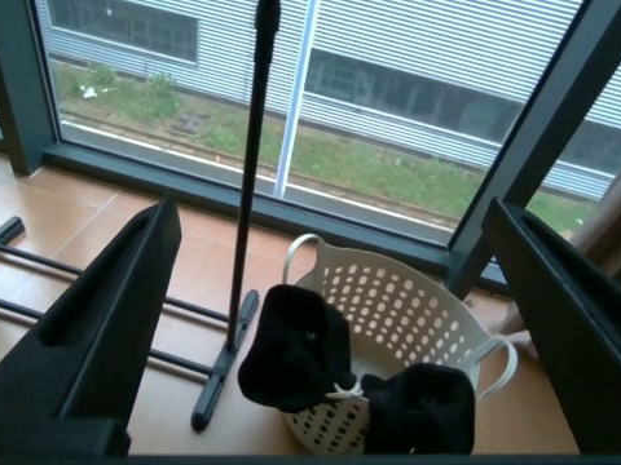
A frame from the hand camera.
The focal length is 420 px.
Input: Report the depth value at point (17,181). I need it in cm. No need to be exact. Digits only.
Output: 149
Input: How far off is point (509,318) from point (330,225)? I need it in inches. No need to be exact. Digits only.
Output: 24
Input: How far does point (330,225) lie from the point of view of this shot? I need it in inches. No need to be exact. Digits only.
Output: 57
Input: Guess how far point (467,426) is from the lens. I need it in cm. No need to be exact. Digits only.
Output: 72
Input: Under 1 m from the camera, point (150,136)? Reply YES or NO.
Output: NO.
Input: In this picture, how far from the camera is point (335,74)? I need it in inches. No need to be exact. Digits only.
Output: 48
